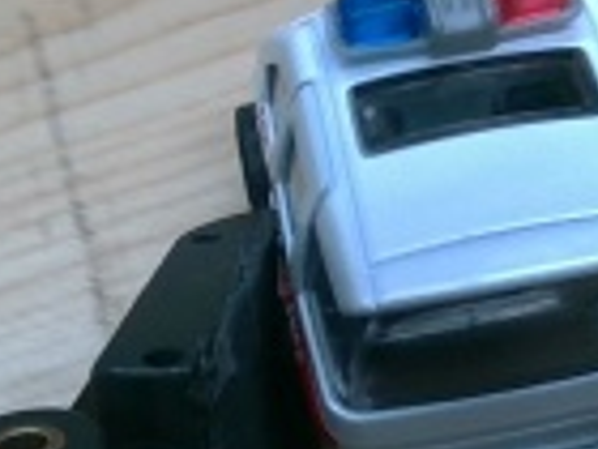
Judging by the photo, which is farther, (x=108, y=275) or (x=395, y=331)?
(x=108, y=275)

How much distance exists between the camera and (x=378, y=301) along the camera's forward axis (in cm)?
7.9

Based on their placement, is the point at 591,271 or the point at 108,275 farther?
the point at 108,275

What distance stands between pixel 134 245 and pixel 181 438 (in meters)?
0.052

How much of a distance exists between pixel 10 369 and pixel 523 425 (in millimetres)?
64

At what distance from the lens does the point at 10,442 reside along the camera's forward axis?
0.240 ft

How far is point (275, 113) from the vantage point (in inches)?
3.94

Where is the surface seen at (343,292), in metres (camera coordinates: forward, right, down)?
(0.081, 0.004, 0.006)

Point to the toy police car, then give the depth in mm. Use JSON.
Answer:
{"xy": [476, 215], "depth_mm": 82}

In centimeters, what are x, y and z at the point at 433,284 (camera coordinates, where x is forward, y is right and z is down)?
(7.9, 1.2, 0.5)

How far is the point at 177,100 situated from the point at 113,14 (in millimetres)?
20

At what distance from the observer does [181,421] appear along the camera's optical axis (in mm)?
73

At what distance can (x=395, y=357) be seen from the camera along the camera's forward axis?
0.083m

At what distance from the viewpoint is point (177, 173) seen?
128mm

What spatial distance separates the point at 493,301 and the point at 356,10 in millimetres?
32

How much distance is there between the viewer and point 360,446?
8.1 cm

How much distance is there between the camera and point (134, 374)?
0.073 meters

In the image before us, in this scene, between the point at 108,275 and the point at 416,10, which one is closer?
the point at 416,10
